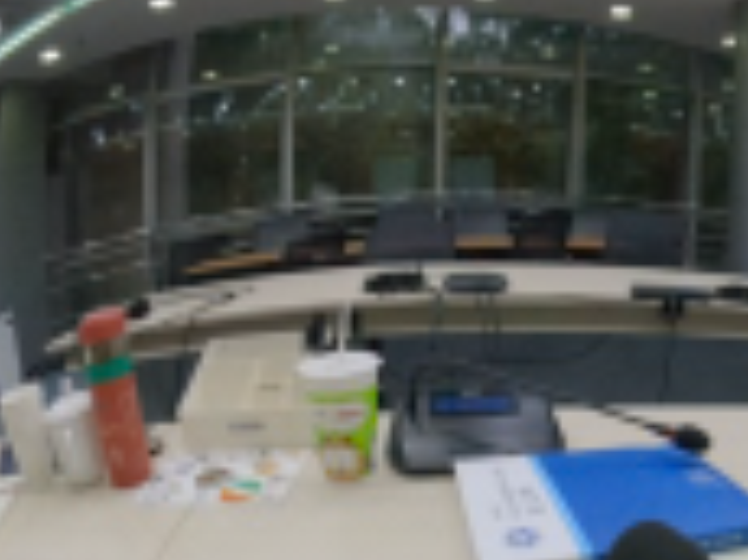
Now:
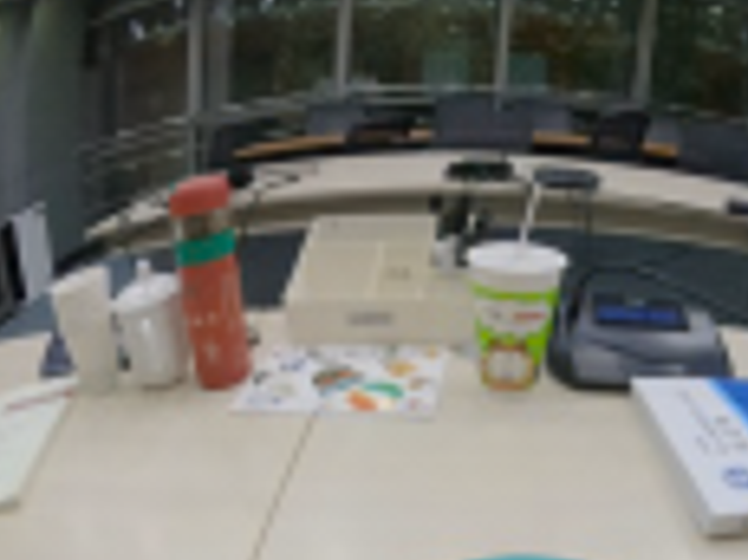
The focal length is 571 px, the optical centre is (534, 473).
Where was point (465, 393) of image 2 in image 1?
[311, 486]
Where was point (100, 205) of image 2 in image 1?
[67, 316]
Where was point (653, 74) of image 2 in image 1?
[588, 167]
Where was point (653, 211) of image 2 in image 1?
[560, 306]
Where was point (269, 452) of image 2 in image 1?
[152, 536]
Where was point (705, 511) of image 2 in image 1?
out of view
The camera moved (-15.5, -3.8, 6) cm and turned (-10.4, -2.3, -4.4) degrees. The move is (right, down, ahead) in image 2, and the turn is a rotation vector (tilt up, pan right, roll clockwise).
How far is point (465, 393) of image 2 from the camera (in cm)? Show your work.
In image 1: (311, 486)
Lens distortion: too large to triangulate
Depth: about 55.9 cm
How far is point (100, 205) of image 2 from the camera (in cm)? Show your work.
In image 1: (67, 316)
Lens distortion: too large to triangulate
Depth: about 363.8 cm
